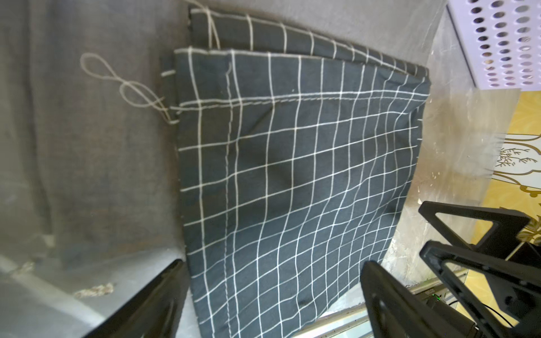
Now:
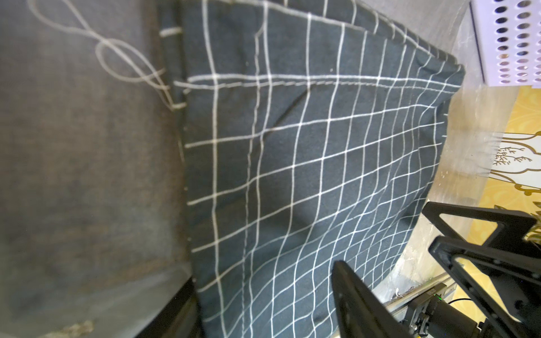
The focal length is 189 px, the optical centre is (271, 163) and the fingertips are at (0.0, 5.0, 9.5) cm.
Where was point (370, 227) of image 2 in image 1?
[349, 221]
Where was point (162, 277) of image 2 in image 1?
[163, 249]
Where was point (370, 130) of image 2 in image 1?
[338, 136]
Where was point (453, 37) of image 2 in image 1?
[427, 49]
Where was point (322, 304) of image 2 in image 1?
[306, 289]
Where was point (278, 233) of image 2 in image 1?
[257, 220]
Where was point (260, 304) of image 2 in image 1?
[244, 279]
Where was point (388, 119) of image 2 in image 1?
[357, 125]
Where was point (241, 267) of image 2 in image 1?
[224, 242]
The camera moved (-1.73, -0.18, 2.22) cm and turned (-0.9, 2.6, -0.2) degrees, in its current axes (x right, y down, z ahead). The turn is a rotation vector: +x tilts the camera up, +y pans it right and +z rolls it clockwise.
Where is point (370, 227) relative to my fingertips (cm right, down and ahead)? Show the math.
In image 1: (349, 221)
Lens distortion: small
With the camera's turn undone = (349, 221) rotated by (0.9, -2.6, 0.2) degrees = (339, 217)
Shift in x = 339 - 370 = -31 px
Pixels from centre = 339 - 271 = 68 px
Depth = (focal length * move right - pixels from centre * move ahead) / shift = (189 * (-1.73) - 68 * 2.22) / (-31) = (-326.97 - 150.96) / (-31) = -477.93 / (-31) = 15.4 cm
Right of the camera: about 8.1 cm
Down from the camera: about 4.9 cm
Offset = (right, down, depth) - fingertips = (8.1, 4.9, 15.4) - (0.0, 5.0, 9.5) = (8.1, -0.1, 5.9) cm
Between the fingers? no
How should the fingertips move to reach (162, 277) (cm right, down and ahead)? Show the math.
In image 1: (163, 249)
Lens distortion: small
With the camera's turn undone = (163, 249) rotated by (0.9, -2.6, 0.2) degrees = (152, 247)
Shift in y = 247 - 277 = -30 px
Pixels from centre = 247 - 163 = 84 px
Depth = (focal length * move down - pixels from centre * move ahead) / shift = (189 * (-0.18) - 84 * 2.22) / (-30) = (-34.02 - 186.48) / (-30) = -220.5 / (-30) = 7.3 cm
Right of the camera: about -4.3 cm
Down from the camera: about 4.2 cm
Offset = (right, down, depth) - fingertips = (-4.3, 4.2, 7.3) - (0.0, 5.0, 9.5) = (-4.3, -0.8, -2.2) cm
Between the fingers? no
